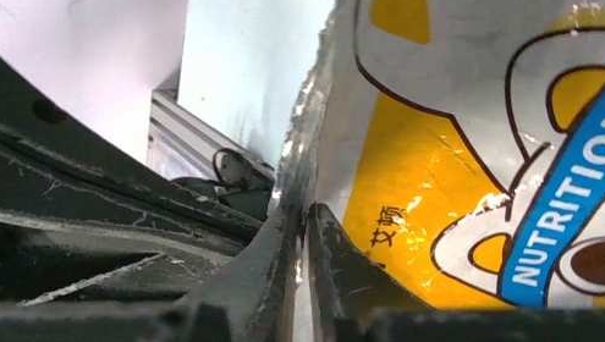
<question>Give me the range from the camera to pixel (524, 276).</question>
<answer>roughly 0.170 m</answer>
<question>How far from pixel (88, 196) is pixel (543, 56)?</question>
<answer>roughly 0.121 m</answer>
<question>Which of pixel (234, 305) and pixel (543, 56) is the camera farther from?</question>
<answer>pixel (543, 56)</answer>
